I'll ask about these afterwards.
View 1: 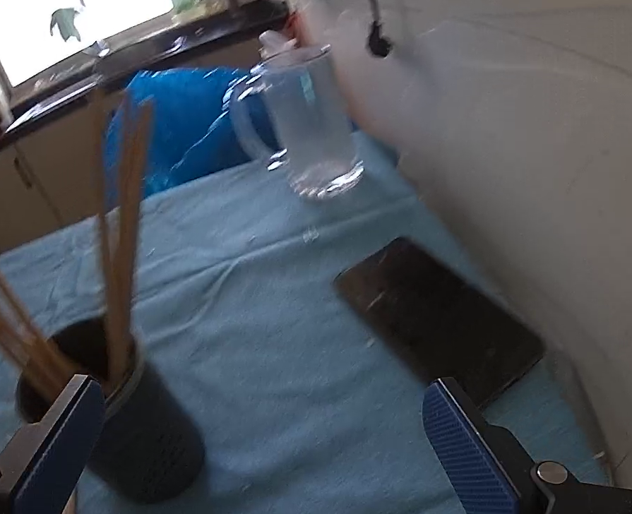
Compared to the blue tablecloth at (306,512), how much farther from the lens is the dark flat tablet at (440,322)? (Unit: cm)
Just about 8 cm.
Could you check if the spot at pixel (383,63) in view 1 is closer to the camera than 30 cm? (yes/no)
No
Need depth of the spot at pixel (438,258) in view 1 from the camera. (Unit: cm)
34 cm from the camera.
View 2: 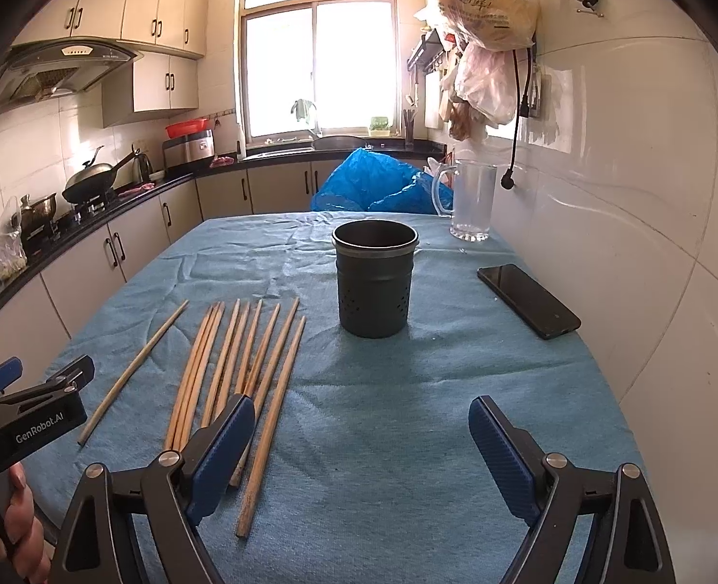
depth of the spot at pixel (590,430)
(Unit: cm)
The camera is 18 cm from the spot at pixel (590,430).
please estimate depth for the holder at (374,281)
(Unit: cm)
26 cm or so.
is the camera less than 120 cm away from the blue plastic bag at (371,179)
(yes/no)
Yes
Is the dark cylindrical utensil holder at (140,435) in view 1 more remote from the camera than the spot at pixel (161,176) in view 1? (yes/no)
No
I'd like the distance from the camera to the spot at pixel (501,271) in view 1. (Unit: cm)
Depth: 53 cm.
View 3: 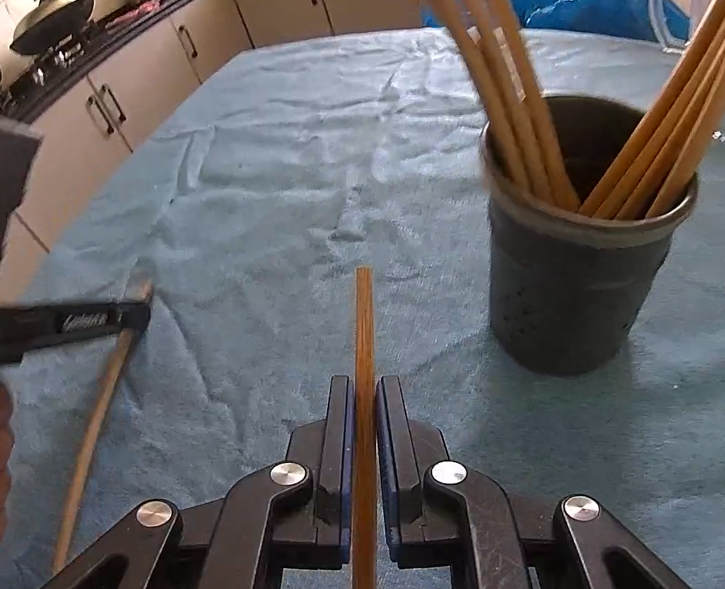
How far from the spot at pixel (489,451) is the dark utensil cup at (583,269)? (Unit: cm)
Roughly 9 cm in a straight line.
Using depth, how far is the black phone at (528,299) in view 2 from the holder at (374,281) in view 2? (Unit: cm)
I get 22 cm.
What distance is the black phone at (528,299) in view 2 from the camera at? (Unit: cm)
Roughly 34 cm.
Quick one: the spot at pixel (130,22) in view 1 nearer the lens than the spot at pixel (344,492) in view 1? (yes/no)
No
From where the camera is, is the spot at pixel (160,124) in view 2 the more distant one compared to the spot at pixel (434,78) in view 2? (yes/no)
Yes
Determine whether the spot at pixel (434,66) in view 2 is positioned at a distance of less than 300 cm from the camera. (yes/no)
Yes
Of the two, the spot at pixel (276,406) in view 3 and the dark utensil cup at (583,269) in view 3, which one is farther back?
The spot at pixel (276,406) in view 3, it's more distant.
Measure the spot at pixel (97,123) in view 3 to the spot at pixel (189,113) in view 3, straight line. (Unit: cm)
It comes to 72 cm.
